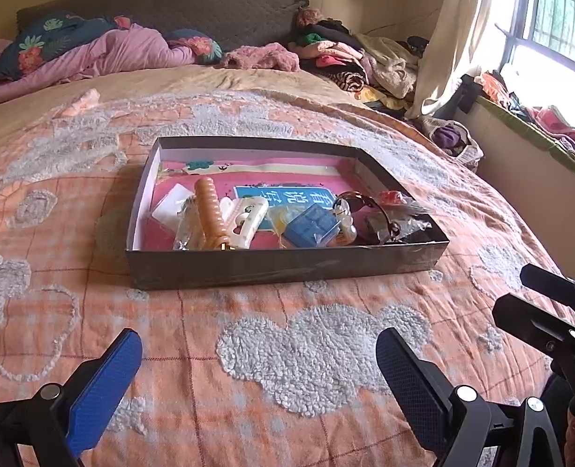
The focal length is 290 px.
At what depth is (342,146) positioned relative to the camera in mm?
423

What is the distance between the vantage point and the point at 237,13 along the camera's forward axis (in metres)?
1.54

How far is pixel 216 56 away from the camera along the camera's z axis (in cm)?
129.7

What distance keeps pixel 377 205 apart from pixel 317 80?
1152 millimetres

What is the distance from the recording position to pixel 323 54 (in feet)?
4.82

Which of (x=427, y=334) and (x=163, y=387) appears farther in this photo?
(x=427, y=334)

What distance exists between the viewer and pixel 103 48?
97.2 cm

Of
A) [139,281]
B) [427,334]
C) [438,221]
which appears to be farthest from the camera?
[438,221]

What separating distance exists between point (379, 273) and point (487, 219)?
330mm

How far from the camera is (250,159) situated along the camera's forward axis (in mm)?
392

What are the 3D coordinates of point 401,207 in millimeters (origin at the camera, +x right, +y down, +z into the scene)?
(121, -29, 290)

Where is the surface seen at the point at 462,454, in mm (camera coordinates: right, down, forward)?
(42, 48, 42)

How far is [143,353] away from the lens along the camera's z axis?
6.31 inches

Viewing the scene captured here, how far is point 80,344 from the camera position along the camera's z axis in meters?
0.15

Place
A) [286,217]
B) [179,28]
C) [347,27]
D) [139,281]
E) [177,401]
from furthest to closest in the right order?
[347,27] → [179,28] → [286,217] → [139,281] → [177,401]

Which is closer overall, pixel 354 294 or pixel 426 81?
pixel 354 294

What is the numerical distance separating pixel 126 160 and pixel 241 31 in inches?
71.31

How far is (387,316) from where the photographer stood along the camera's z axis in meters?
0.24

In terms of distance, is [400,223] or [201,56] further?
[201,56]

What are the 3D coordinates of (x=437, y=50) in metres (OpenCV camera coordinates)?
(0.997, -1.185, 1.403)

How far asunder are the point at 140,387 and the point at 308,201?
25.7 cm

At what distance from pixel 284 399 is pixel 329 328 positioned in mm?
69

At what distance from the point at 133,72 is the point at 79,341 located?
1.35 m
